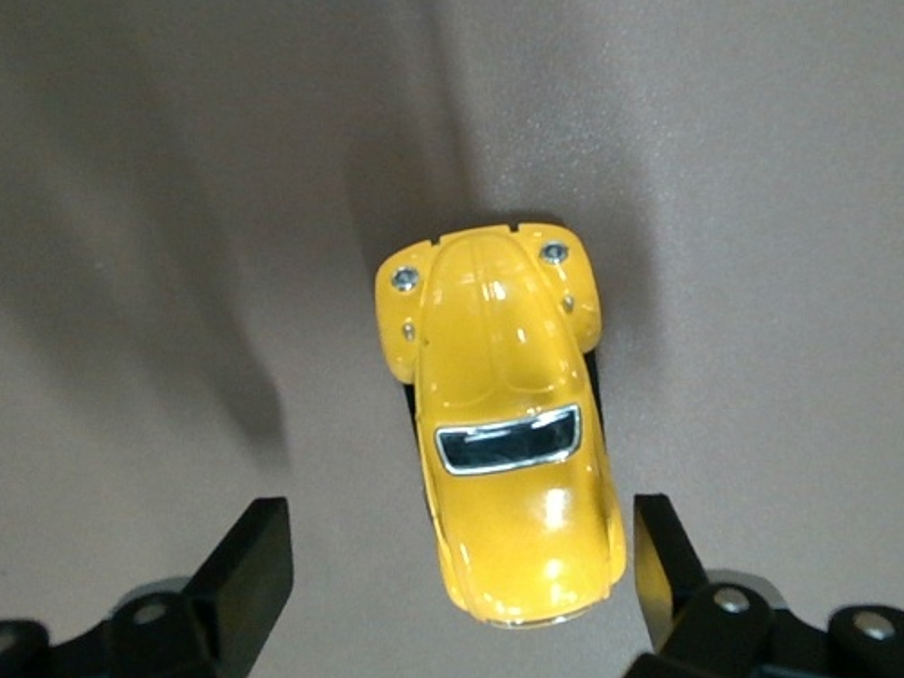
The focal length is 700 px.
the car at (488, 311) z-depth	14 centimetres.
the car at (488, 311) span across	4 centimetres.
the car at (488, 311) actual length	9 centimetres.
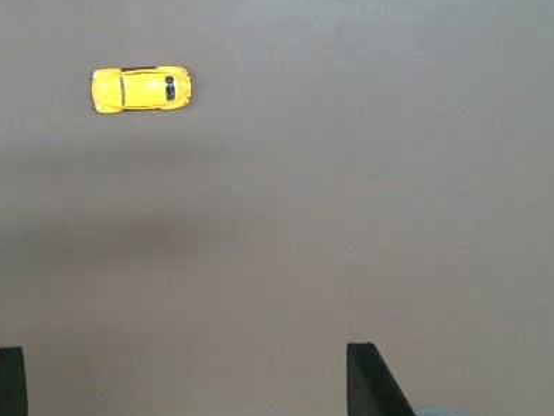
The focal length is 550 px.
the yellow beetle car at (137, 88) z-depth	56 centimetres.
the yellow beetle car at (137, 88) span across	4 centimetres.
the yellow beetle car at (137, 88) actual length	10 centimetres.
